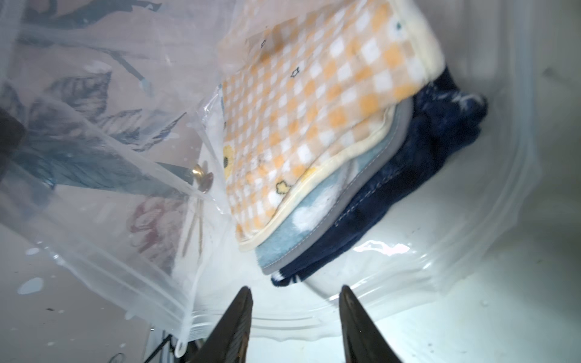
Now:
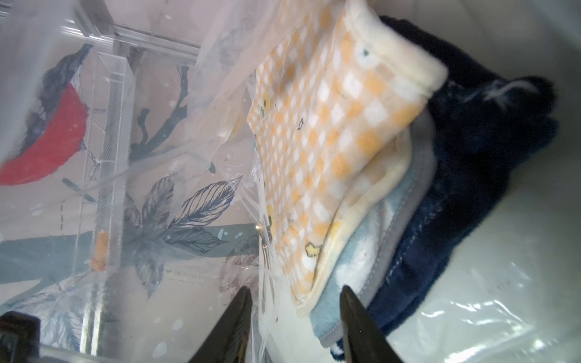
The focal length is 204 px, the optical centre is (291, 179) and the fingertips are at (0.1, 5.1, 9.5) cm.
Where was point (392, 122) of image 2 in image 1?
[393, 94]
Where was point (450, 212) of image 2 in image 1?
[403, 177]
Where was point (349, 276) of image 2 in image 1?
[307, 216]
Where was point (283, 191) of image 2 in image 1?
[256, 133]
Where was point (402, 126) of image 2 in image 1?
[398, 100]
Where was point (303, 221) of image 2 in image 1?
[278, 163]
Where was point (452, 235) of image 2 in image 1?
[401, 193]
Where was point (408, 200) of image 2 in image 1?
[374, 162]
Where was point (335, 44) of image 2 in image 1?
[364, 8]
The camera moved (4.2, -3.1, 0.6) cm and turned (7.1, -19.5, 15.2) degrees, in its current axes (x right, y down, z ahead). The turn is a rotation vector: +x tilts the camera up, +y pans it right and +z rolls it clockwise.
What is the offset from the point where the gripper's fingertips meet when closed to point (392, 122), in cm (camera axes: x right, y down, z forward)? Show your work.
In image 1: (393, 94)
Lens distortion: small
Without the rotation = (393, 94) rotated by (-7.1, 19.5, -15.2) degrees = (460, 68)
Shift in x = 460 − 392 = 68 px
Pixels from centre = 460 − 291 = 169 px
Depth = (focal length × move right − pixels from centre × move ahead) ÷ shift = (204 × 4.2 − 169 × 0.6) ÷ 68 = (856.8 − 101.4) ÷ 68 = 755.4 ÷ 68 = 11.1 cm
Right of the camera ≈ 5.5 cm
Down from the camera ≈ -2.9 cm
Offset = (right, down, depth) − fingertips = (5.5, -2.9, 11.1) − (0.1, 5.1, 9.5) = (5.4, -8.0, 1.6) cm
Would closing now pinch that exact spot? no
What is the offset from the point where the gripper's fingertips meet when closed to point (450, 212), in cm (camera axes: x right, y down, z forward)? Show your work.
In image 1: (403, 177)
Lens distortion: small
Without the rotation = (403, 177) rotated by (-7.1, 19.5, -15.2) degrees = (515, 156)
Shift in x = 515 − 450 = 65 px
Pixels from centre = 515 − 291 = 224 px
Depth = (focal length × move right − pixels from centre × move ahead) ÷ shift = (204 × 4.2 − 224 × 0.6) ÷ 65 = (856.8 − 134.4) ÷ 65 = 722.4 ÷ 65 = 11.1 cm
Right of the camera = (x − centre x) × depth ÷ focal length = (450 − 291) × 11.1 ÷ 204 = 8.7 cm
Down from the camera = (y − centre y) × depth ÷ focal length = (212 − 179) × 11.1 ÷ 204 = 1.8 cm
Offset = (right, down, depth) − fingertips = (8.7, 1.8, 11.1) − (0.1, 5.1, 9.5) = (8.6, -3.3, 1.6) cm
Would closing now pinch that exact spot? no
